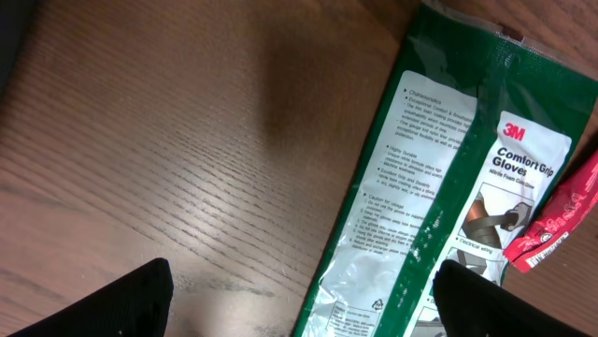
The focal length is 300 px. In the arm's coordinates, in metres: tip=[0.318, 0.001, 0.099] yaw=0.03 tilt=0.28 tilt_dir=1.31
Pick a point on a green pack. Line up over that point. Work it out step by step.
Green pack: pixel (487, 104)
Going straight down, the gripper lands at: (286, 188)
Error right in the picture ≈ 0.124 m
Error up in the picture ≈ 0.056 m
Picture right, in the arm's axes = (cos(yaw), sin(yaw)) = (cos(0.03), sin(0.03)) = (1.000, 0.030)
Picture up, in the arm's axes = (-sin(yaw), cos(yaw)) = (-0.030, 1.000)
Move = error right × picture right + error up × picture up = 0.124 × (1.000, 0.030) + 0.056 × (-0.030, 1.000) = (0.122, 0.060) m
Target = tip + move = (0.318, 0.001) + (0.122, 0.060) = (0.440, 0.061) m
Distance to move = √(0.122² + 0.060²) = 0.136 m
Lined up already (within 0.02 m)? 0.136 ≥ 0.02, so no
